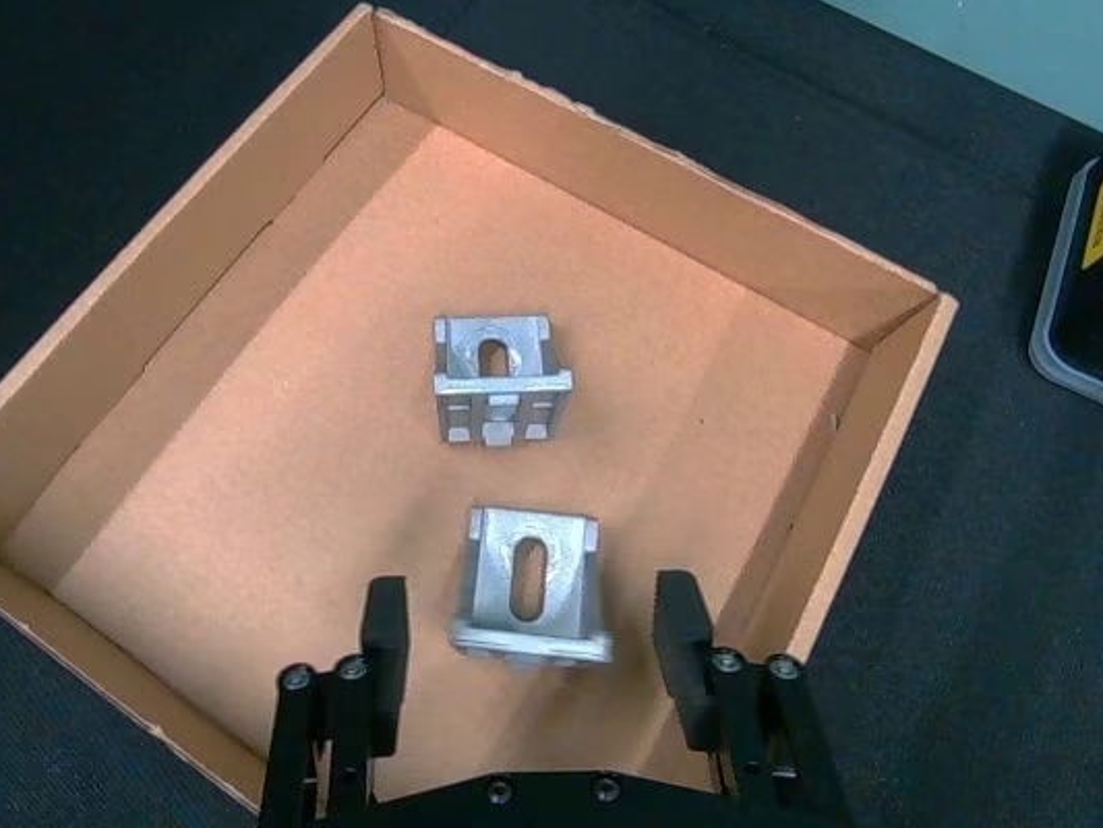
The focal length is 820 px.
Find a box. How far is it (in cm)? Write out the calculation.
Pixel: (179, 495)
Edge pixels: (202, 769), (675, 153)
Size in pixels = sqrt((675 - 202)**2 + (769 - 153)**2) = 777 px
True size ~ 20.3 cm
Depth = focal length * true size / size in pixels = 820 * 20.3 / 777 = 21.4 cm
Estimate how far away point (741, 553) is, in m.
0.23
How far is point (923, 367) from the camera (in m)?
0.21
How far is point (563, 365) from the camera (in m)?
0.25
